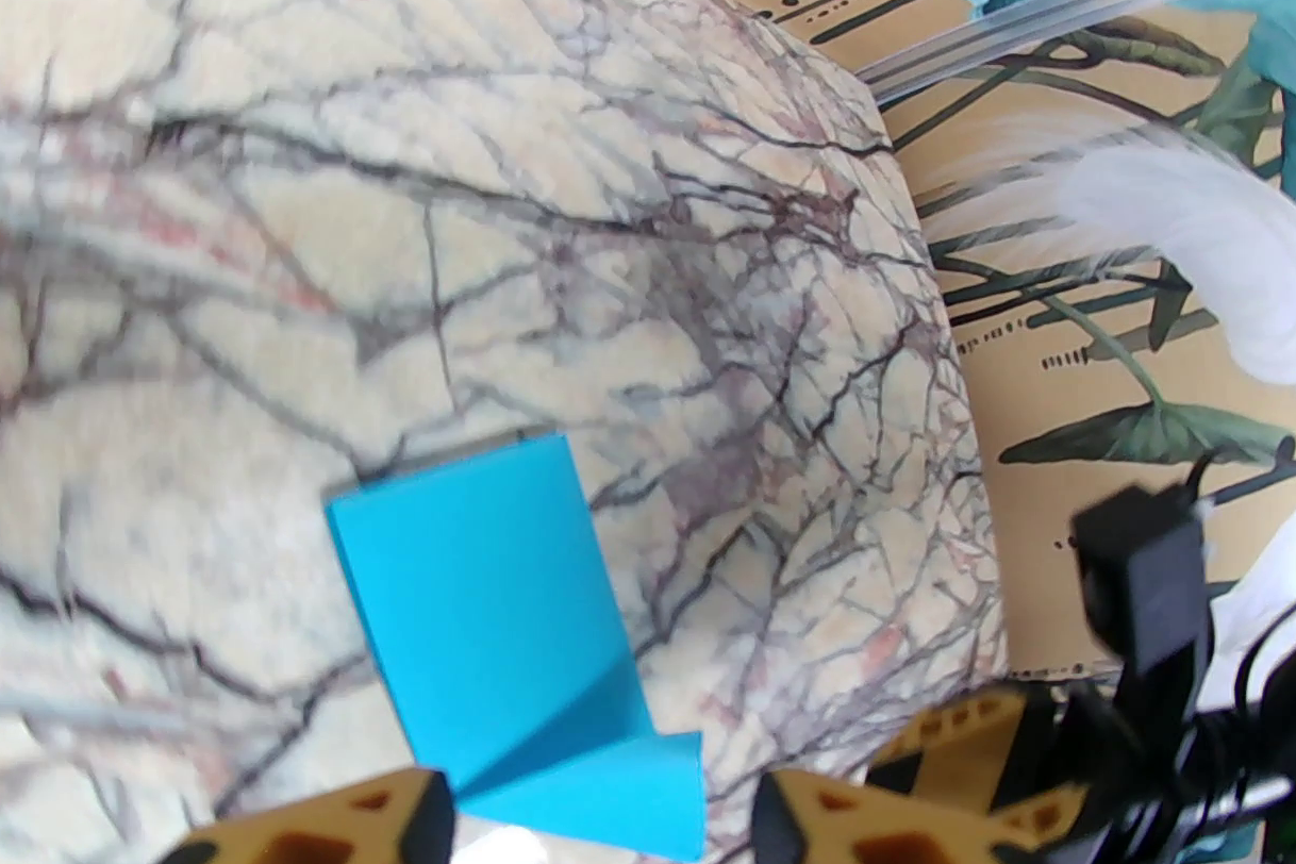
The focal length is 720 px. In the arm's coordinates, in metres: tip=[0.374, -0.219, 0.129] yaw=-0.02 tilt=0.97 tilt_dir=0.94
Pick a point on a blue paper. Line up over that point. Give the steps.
Blue paper: pixel (478, 577)
Where the gripper would land: (292, 698)
Gap right in the picture: about 0.063 m
Gap up in the picture: about 0.041 m
Picture right, in the arm's axes = (cos(yaw), sin(yaw)) = (cos(-0.02), sin(-0.02)) = (1.000, -0.020)
Picture up, in the arm's axes = (-sin(yaw), cos(yaw)) = (0.020, 1.000)
Move = gap right * picture right + gap up * picture up = 0.063 * (1.000, -0.020) + 0.041 * (0.020, 1.000) = (0.064, 0.040) m
Goal = tip + move = (0.374, -0.219) + (0.064, 0.040) = (0.438, -0.179) m
Length of the move = sqrt(0.064^2 + 0.040^2) = 0.075 m
Already lined up (within 0.02 m)? 0.075 >= 0.02, so no
